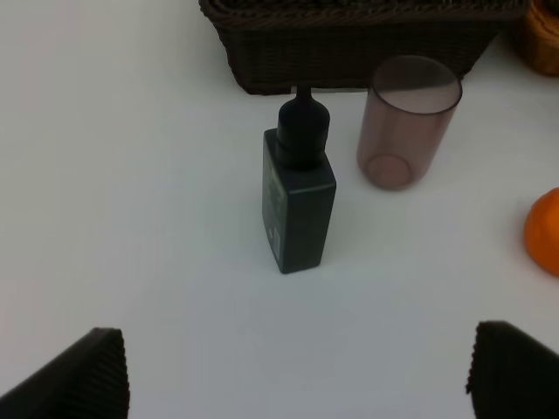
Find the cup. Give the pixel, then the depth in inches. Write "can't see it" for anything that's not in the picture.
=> (406, 121), 15.3in
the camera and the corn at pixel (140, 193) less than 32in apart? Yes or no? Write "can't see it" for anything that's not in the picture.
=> can't see it
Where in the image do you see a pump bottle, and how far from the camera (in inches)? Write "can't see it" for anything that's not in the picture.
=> (297, 196), 13.2in
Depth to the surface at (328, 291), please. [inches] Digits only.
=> 15.9
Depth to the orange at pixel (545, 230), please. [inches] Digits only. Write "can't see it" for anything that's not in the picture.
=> 15.8
